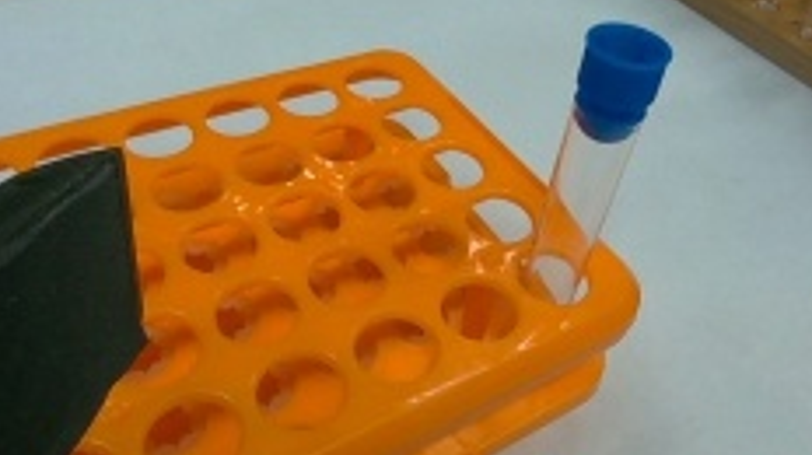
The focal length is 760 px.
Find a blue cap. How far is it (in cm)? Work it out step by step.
Position in the image: (628, 54)
Edges: (591, 138), (635, 27)
Size in the image = √((635 - 591)² + (138 - 27)²) = 119 px
Physical size ≈ 2.3 cm
Depth = focal length · physical size / size in the image = 760 · 2.3 / 119 = 14.7 cm
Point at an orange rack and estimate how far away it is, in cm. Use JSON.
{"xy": [358, 355], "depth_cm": 16.7}
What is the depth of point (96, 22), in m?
0.33
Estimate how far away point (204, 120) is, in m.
0.21
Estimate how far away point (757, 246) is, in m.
0.28
